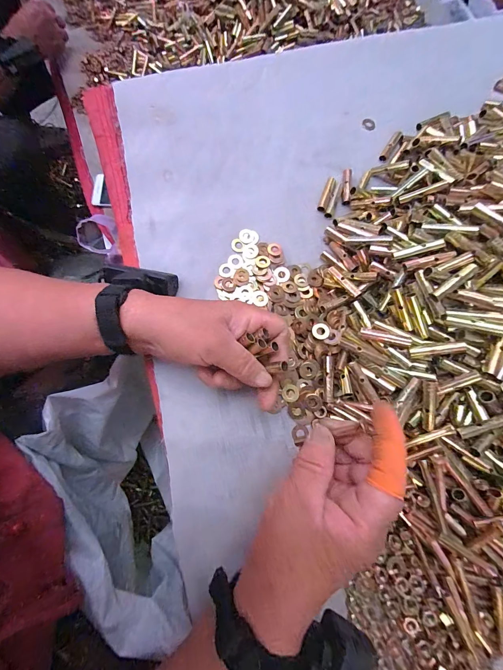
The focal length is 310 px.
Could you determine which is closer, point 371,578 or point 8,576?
point 8,576

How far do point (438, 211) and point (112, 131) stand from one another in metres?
0.36

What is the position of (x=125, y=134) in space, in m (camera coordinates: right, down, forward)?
(-0.153, -0.238, 0.341)

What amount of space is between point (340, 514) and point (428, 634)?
17.9 centimetres

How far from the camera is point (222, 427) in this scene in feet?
0.96

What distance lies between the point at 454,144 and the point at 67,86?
745 millimetres

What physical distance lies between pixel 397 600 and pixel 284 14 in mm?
847

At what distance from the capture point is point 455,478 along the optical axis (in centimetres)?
29.0

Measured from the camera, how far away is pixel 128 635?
30.3 centimetres

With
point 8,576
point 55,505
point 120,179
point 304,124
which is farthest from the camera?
point 304,124

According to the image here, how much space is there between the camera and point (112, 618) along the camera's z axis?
0.995 ft

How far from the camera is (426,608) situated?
10.96 inches

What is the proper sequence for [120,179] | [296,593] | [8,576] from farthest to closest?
[120,179] → [8,576] → [296,593]

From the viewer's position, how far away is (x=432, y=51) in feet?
1.51

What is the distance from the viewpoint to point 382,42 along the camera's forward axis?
434mm

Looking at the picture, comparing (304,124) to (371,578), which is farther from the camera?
(304,124)

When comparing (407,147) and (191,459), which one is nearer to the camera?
(191,459)

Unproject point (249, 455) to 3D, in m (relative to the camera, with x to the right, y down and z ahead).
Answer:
(-0.006, 0.111, 0.290)

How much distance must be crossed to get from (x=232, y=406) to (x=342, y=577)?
148mm

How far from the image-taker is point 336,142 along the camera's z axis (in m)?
0.39

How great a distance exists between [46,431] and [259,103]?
1.500ft

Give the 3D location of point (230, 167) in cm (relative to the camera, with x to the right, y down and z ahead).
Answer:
(-2.9, -19.2, 34.5)

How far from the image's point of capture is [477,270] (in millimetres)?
281
